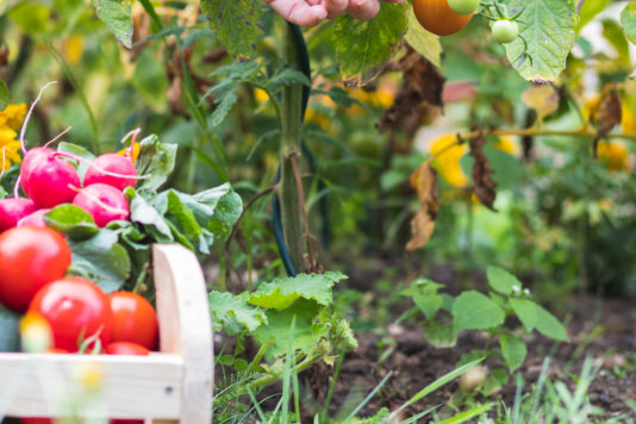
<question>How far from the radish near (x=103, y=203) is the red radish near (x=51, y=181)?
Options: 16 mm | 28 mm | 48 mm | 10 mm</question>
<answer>48 mm</answer>
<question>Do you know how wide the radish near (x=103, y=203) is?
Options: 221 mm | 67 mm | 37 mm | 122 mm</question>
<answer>37 mm</answer>
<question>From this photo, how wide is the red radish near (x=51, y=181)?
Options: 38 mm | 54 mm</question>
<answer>38 mm</answer>
